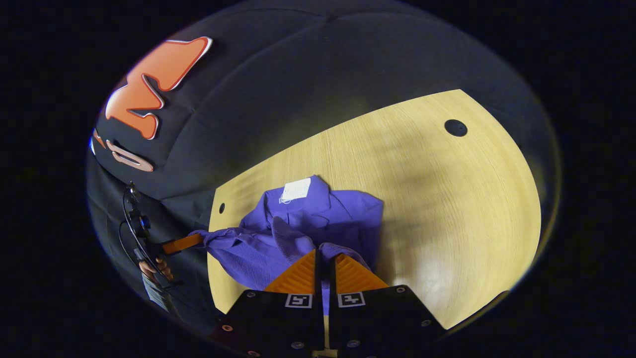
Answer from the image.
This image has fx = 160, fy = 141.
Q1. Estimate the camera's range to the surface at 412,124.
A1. 29.3 cm

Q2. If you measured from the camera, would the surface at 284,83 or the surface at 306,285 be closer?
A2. the surface at 306,285

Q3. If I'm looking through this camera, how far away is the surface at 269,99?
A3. 26.6 cm

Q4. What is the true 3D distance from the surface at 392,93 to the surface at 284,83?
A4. 24.6 cm

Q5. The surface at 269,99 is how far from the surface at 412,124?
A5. 31.2 cm

